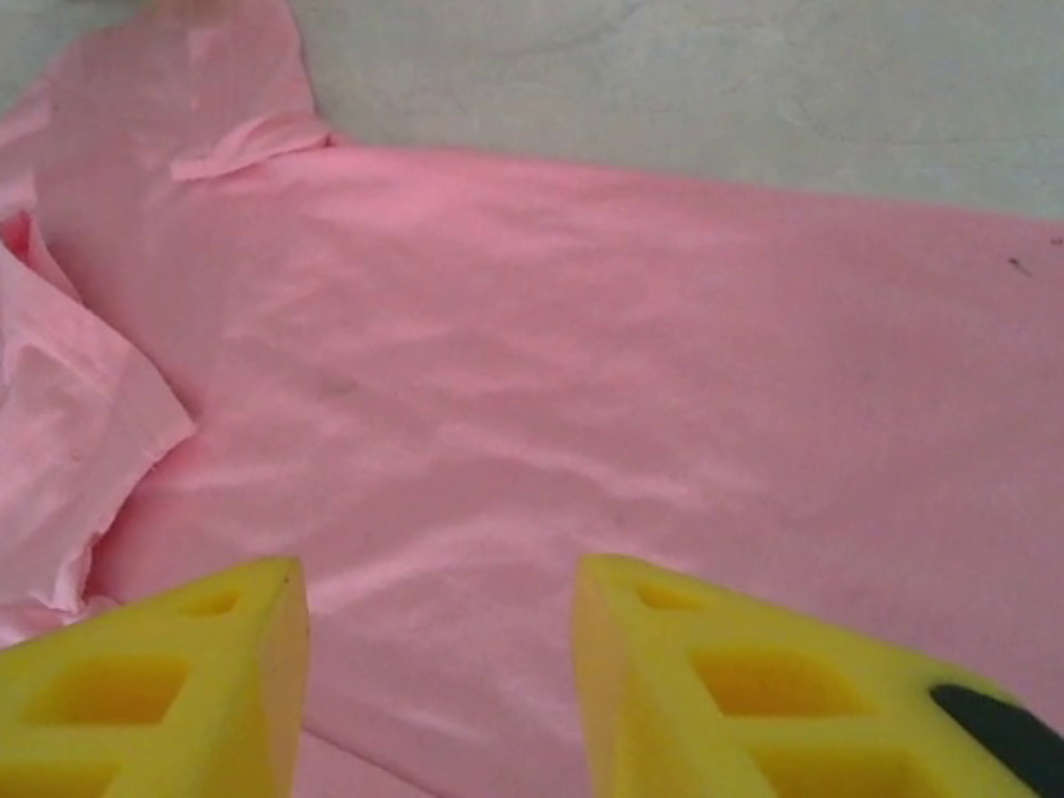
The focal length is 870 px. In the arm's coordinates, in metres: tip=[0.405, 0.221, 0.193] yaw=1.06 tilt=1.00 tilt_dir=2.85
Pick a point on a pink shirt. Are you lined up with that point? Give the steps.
Pink shirt: pixel (186, 336)
Going straight down, the gripper lands at: (644, 694)
Error right in the image ≈ -0.168 m
Error up in the image ≈ 0.135 m
Image right, in the arm's axes = (cos(yaw), sin(yaw)) = (cos(1.06), sin(1.06)) = (0.489, 0.872)
Image up, in the arm's axes = (-sin(yaw), cos(yaw)) = (-0.872, 0.489)
Move = error right × image right + error up × image up = -0.168 × (0.489, 0.872) + 0.135 × (-0.872, 0.489) = (-0.200, -0.080) m
Target = tip + move = (0.405, 0.221) + (-0.200, -0.080) = (0.205, 0.141) m
Distance to move = √((-0.200)² + (-0.080)²) = 0.215 m
Lined up (within 0.02 m)? 0.215 ≥ 0.02, so no
